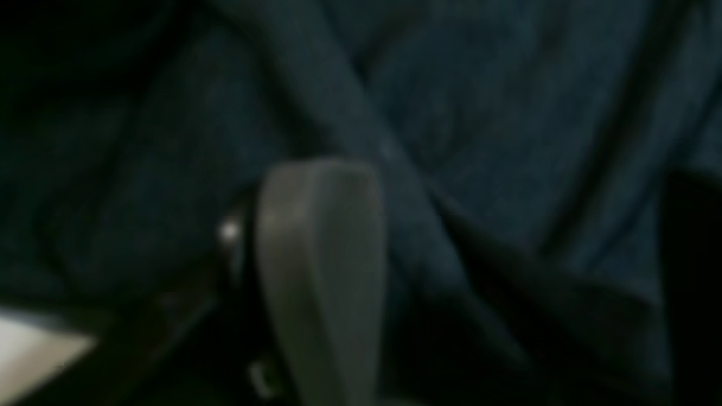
- Can you tell how far the point at column 473, row 159 is from the camera? Reply in plain English.
- The distance from the camera to the point at column 473, row 159 comes out to 142 millimetres.
- Can you tell how far the point at column 707, row 129 is from the camera? Reply in plain English.
- The distance from the camera to the point at column 707, row 129 comes out to 139 millimetres.
- Can you tell how far the point at column 626, row 354 is from the camera? Reply in plain English.
- The distance from the camera to the point at column 626, row 354 comes out to 113 millimetres.
- Can you tell how far the point at column 721, row 394 is from the camera? Reply in plain English.
- The distance from the camera to the point at column 721, row 394 comes out to 76 millimetres.
- Can you tell how far the point at column 682, row 147 is from the camera? Reply in plain English.
- The distance from the camera to the point at column 682, row 147 comes out to 137 millimetres.
